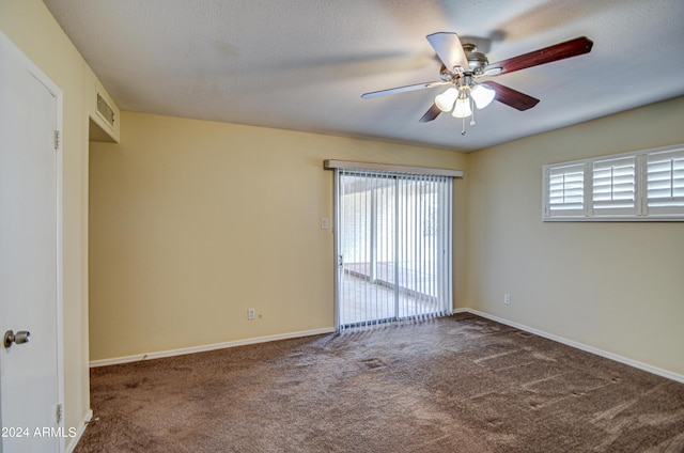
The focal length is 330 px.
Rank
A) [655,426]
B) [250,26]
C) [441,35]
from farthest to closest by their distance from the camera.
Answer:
[655,426]
[250,26]
[441,35]

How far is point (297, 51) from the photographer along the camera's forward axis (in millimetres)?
2051

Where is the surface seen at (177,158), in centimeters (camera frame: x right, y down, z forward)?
(-166, -69, 334)

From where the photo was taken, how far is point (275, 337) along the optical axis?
147 inches

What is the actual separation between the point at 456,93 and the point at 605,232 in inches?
96.0

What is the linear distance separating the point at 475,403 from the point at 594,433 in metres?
0.71

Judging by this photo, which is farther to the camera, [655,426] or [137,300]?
[137,300]

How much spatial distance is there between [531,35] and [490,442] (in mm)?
2418

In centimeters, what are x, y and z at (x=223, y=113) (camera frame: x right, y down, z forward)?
(-116, -110, 323)

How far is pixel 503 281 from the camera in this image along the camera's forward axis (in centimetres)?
439

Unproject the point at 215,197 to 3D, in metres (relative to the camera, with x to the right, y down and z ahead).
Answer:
(-1.34, -0.31, 3.48)

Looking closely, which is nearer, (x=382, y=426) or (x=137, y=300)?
(x=382, y=426)

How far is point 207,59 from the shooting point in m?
2.15

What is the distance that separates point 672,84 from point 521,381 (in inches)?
103

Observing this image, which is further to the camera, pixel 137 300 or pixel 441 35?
pixel 137 300

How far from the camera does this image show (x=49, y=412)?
1.67m

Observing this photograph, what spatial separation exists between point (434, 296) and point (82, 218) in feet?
13.2

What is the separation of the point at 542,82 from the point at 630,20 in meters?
0.75

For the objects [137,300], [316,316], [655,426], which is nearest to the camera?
[655,426]

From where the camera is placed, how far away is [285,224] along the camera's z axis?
12.5 feet

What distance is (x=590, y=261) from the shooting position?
11.2 ft

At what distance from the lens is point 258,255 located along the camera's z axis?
3.67 m

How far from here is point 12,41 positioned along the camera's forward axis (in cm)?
137
